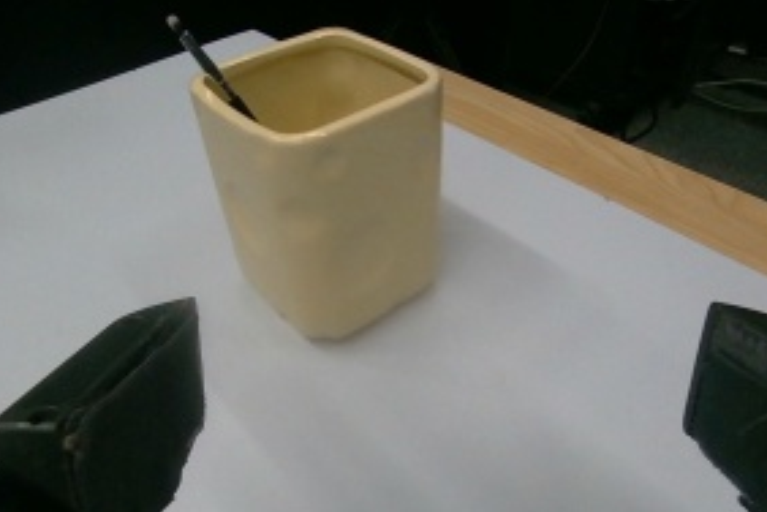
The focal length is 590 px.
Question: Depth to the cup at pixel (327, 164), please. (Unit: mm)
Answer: ~211 millimetres

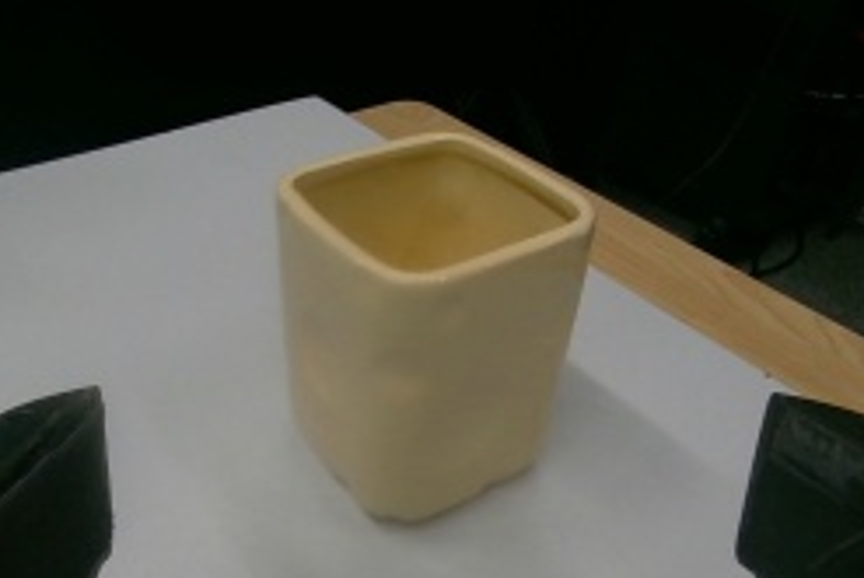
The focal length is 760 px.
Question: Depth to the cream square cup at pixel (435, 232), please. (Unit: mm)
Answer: ~297 millimetres

